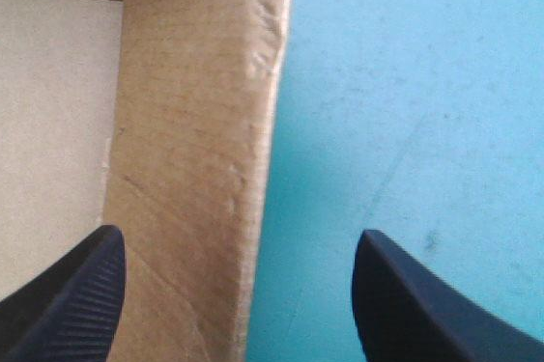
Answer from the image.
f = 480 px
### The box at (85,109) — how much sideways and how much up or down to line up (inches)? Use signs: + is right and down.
(-2.8, -0.2)

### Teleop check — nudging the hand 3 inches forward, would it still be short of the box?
Yes.

